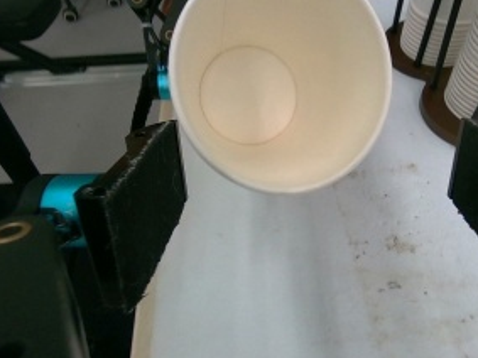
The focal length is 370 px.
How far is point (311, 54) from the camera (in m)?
0.15
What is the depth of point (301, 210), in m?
0.29
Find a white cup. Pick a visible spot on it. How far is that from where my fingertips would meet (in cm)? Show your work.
Where the fingertips would meet: pixel (317, 183), depth ≈ 11.2 cm
White cup: pixel (279, 58), depth ≈ 16.1 cm
Forward = object depth − fingertip depth = 16.1 − 11.2 = 4.9 cm
Right of the fingertips ≈ -1.3 cm
Down from the fingertips ≈ -5.2 cm
Straight-line distance = √(forward² + right² + down²) = √(4.9² + (-1.3)² + (-5.2)²) = 7.3 cm
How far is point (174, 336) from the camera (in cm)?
23.2
